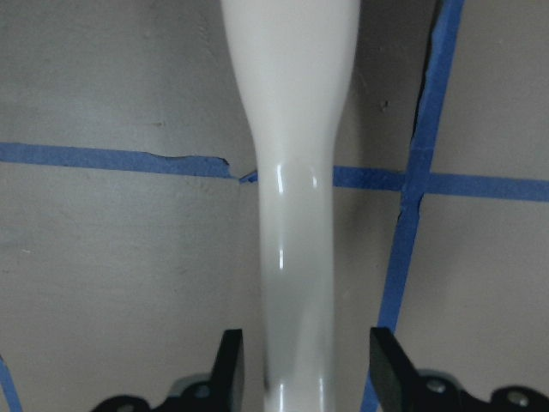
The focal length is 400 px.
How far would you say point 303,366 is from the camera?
0.133 m

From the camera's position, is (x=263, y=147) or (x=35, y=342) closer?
(x=263, y=147)

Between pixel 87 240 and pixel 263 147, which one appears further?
pixel 87 240

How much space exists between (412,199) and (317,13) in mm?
102

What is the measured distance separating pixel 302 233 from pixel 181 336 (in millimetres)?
143

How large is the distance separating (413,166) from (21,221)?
0.200 m

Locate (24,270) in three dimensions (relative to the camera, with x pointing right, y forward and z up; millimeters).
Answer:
(-142, 224, -36)

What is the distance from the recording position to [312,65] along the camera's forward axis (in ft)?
0.361

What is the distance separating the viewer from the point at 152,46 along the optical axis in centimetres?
16.5

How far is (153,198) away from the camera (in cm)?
19.5

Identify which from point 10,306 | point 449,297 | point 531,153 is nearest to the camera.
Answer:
point 531,153

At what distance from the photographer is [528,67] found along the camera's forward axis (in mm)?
152

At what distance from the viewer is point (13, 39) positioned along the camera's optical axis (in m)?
0.169

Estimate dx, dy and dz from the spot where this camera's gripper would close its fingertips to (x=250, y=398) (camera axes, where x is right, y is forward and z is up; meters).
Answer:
(-0.028, 0.087, -0.061)

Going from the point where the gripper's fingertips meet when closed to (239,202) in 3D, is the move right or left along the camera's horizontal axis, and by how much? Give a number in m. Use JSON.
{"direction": "left", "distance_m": 0.029}

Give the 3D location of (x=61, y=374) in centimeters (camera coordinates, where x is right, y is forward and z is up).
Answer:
(-14.0, 25.8, -10.9)

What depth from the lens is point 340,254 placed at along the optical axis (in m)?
0.197

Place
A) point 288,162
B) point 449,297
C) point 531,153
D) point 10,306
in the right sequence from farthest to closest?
point 10,306, point 449,297, point 531,153, point 288,162

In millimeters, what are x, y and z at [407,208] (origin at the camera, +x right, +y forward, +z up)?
(60, 182, 0)

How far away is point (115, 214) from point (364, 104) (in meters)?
0.131

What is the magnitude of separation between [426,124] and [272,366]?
11.4 cm

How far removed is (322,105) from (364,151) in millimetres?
64

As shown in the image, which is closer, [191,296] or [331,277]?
[331,277]

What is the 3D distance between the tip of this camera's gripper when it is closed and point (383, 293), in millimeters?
62

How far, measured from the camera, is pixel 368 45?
0.154m

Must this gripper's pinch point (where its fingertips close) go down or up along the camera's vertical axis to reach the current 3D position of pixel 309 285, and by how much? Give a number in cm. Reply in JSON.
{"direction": "up", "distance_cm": 3.3}

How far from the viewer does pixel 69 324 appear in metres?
0.237
